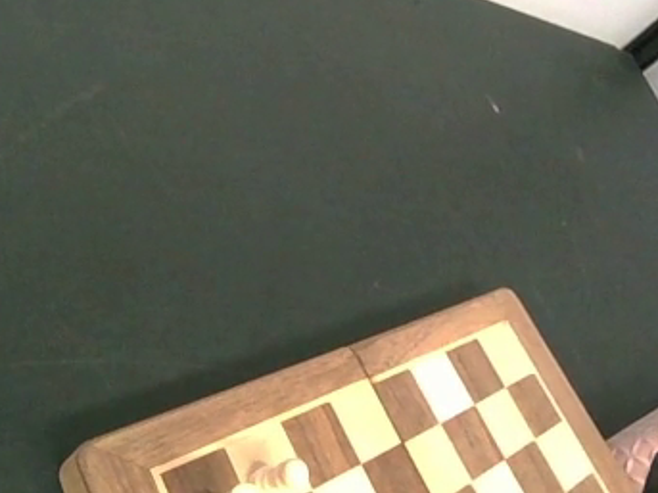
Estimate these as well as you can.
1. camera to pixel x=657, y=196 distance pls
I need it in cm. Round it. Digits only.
71
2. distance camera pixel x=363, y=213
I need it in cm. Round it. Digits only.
46
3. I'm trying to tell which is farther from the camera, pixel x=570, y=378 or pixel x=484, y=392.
pixel x=570, y=378
